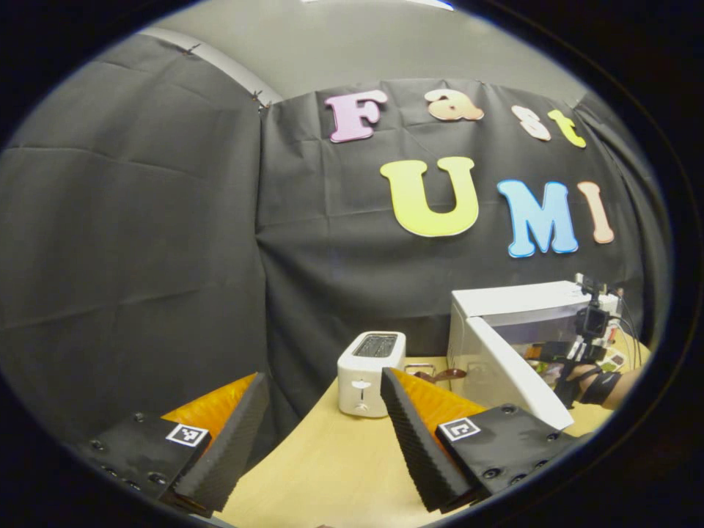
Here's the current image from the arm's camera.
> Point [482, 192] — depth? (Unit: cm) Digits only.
73.2
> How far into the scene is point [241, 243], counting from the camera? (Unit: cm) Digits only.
75.8
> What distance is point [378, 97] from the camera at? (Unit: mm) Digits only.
868
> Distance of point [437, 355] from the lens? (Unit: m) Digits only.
0.744
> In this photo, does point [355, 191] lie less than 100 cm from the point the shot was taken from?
yes
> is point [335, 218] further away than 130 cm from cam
no
